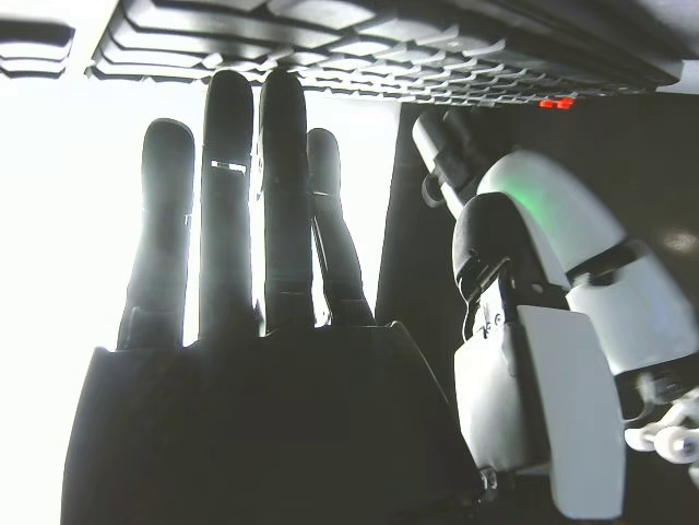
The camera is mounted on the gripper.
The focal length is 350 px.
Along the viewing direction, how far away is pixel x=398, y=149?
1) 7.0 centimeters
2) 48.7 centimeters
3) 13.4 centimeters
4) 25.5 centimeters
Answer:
2) 48.7 centimeters
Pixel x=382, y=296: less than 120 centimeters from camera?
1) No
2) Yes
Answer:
2) Yes
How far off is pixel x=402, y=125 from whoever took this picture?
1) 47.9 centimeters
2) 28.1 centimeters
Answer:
1) 47.9 centimeters
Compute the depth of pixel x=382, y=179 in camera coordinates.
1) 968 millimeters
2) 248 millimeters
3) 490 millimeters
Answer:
3) 490 millimeters
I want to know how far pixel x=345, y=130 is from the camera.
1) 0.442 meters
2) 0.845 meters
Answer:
1) 0.442 meters
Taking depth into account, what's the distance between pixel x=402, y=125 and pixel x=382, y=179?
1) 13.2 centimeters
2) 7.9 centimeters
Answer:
2) 7.9 centimeters
